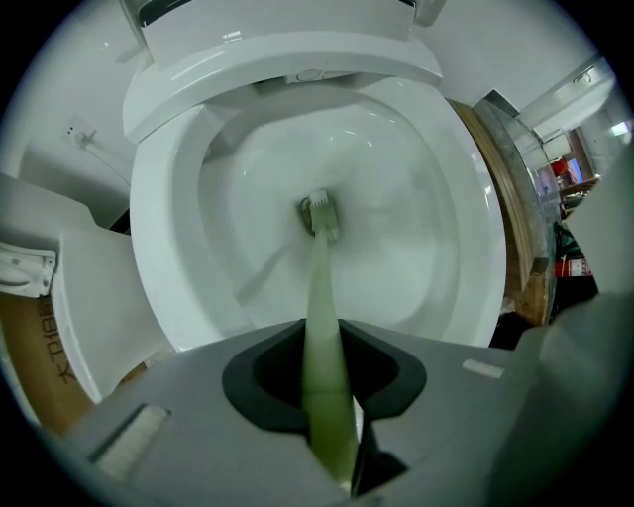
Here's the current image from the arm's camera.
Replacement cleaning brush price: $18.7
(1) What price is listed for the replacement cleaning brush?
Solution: $18.7
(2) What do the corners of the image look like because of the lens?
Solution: The corners are dark, with a rounded fisheye-style border around the view.
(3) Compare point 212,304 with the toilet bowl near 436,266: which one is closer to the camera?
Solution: point 212,304
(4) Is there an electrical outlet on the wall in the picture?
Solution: Yes, there is an outlet on the wall at the left.
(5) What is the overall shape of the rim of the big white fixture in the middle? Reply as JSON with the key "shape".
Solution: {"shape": "oval"}
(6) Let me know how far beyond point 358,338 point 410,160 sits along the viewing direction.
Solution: 0.111 metres
